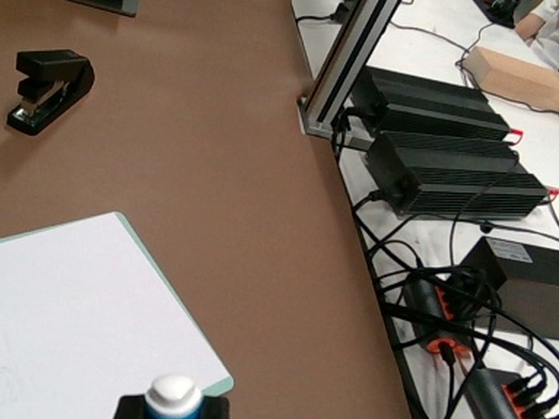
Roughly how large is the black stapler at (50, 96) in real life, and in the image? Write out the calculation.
Actual size: about 8.5 cm
Opposite edges: (46, 125), (57, 50)
Size in the image = sqrt((57 - 46)^2 + (125 - 50)^2) = 76 px
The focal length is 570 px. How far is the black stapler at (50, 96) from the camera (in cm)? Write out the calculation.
Depth = focal length * actual size / size in the image = 570 * 8.5 / 76 = 63.8 cm
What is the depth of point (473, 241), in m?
0.77
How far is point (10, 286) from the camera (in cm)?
49.1
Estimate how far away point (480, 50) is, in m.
1.19
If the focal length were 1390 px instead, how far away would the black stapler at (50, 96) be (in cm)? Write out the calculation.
Depth = focal length * actual size / size in the image = 1390 * 8.5 / 76 = 155.5 cm
